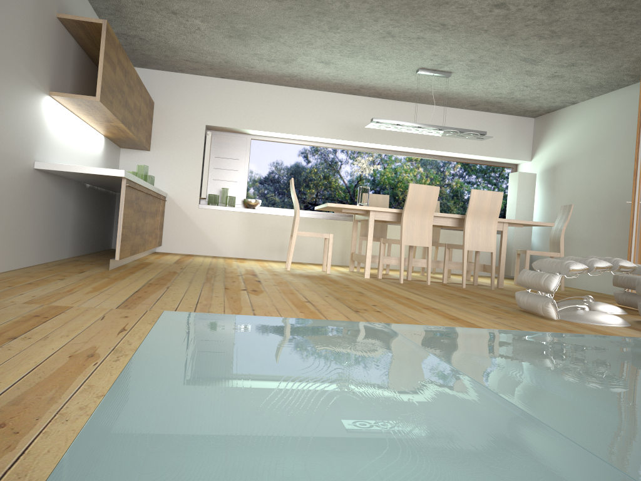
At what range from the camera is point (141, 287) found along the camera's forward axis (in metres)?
3.56

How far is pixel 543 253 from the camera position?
255 inches

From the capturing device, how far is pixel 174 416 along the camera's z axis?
126cm

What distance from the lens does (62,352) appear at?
175cm

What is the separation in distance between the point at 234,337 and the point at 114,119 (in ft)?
12.3

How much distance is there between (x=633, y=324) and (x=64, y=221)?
4.73 meters

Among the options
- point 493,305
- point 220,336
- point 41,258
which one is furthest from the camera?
point 41,258

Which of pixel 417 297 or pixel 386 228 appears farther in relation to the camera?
pixel 386 228

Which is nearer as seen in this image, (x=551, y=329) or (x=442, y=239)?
(x=551, y=329)

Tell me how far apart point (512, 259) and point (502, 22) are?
12.9 ft

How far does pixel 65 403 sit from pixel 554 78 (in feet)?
21.2

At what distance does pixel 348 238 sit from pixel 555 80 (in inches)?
132

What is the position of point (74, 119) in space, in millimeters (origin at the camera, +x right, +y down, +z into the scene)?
(-2280, -970, 5150)

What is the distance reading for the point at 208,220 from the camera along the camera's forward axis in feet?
25.0

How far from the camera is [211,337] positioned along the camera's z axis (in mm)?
2161

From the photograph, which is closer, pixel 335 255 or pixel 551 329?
pixel 551 329

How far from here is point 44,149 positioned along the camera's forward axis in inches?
173

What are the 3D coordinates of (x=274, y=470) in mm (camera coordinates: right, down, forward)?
(-85, 455, 1022)

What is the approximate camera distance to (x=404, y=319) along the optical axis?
311 cm

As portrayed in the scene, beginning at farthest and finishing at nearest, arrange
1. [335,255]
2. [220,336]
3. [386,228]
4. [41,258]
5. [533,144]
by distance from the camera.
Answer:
[533,144]
[335,255]
[386,228]
[41,258]
[220,336]

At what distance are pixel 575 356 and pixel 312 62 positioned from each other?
16.5 ft

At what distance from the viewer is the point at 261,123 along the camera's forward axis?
25.4 feet

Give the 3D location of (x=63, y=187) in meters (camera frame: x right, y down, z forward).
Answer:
(-2.31, -0.33, 4.98)
